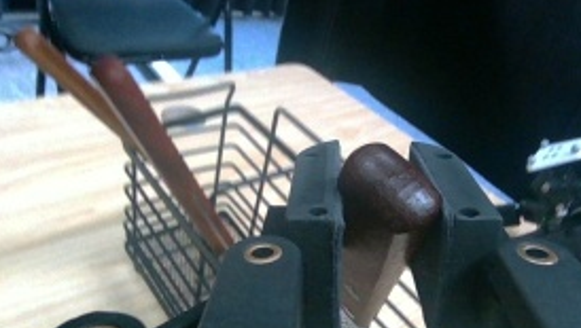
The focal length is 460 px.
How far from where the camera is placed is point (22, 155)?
0.425 metres

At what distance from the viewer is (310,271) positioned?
7.9cm

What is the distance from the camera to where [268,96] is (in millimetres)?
611

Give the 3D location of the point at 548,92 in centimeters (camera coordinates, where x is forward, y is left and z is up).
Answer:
(115.3, -67.9, 19.0)

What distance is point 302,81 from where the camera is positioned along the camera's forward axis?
0.669 meters

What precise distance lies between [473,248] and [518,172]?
1.332 metres

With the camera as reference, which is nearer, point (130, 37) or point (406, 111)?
point (130, 37)

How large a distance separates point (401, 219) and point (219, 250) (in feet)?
0.449

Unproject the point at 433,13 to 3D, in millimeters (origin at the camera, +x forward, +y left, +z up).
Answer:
(1389, -445, 466)

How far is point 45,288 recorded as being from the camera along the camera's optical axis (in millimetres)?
321

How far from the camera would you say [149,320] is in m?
0.314

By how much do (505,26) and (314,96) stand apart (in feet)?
2.795

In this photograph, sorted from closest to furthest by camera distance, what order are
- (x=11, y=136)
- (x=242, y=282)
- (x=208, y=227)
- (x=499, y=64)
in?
(x=242, y=282) < (x=208, y=227) < (x=11, y=136) < (x=499, y=64)

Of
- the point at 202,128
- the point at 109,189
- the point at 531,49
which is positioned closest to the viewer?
the point at 109,189

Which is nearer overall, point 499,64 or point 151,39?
point 151,39

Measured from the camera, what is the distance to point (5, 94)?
155.5cm

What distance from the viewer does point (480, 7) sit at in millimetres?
1265

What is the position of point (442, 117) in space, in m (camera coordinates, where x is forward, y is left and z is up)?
(1.426, -0.484, 0.148)

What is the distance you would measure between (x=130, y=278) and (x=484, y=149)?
121.4 centimetres

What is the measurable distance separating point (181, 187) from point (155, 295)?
182 millimetres

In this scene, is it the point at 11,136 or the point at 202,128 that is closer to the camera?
the point at 11,136

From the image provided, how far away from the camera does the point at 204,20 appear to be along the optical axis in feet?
4.094

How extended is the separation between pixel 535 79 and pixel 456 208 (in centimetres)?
128.5
